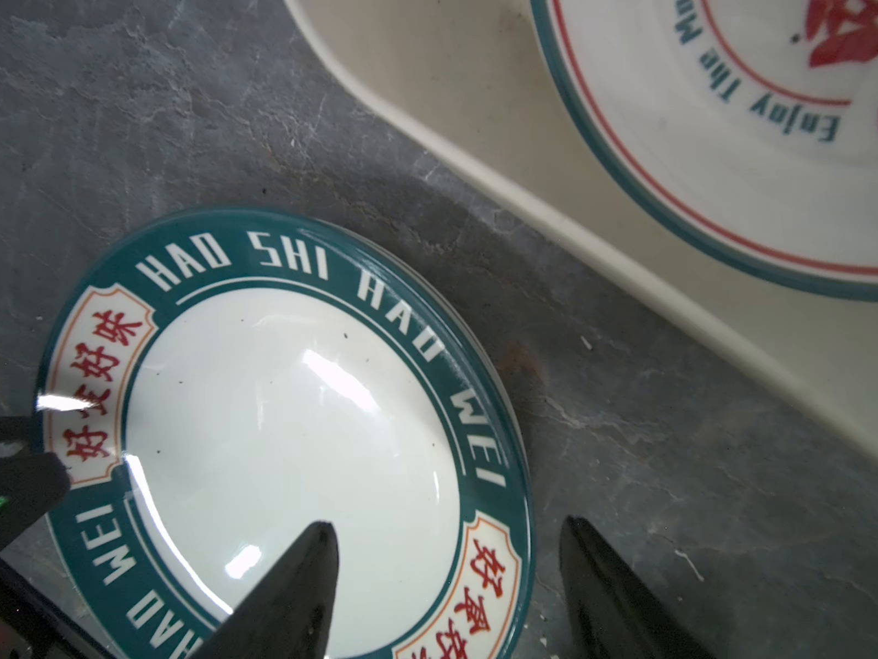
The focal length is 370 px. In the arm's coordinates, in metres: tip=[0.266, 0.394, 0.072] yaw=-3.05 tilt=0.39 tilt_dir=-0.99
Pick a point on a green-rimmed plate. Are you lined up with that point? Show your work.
Green-rimmed plate: pixel (285, 427)
Spot straight below the gripper: (462, 468)
Offset right in the picture ~ -0.078 m
Offset up in the picture ~ 0.004 m
Picture right, in the arm's axes = (cos(yaw), sin(yaw)) = (cos(-3.05), sin(-3.05)) = (-0.996, -0.091)
Picture up, in the arm's axes = (-sin(yaw), cos(yaw)) = (0.091, -0.996)
Move = offset right * picture right + offset up * picture up = -0.078 * (-0.996, -0.091) + 0.004 * (0.091, -0.996) = (0.078, 0.003) m
New position = tip + move = (0.266, 0.394) + (0.078, 0.003) = (0.344, 0.397) m
Length of the move = sqrt(0.078**2 + 0.003**2) = 0.078 m
Lined up (within 0.02 m)? 0.078 >= 0.02, so no
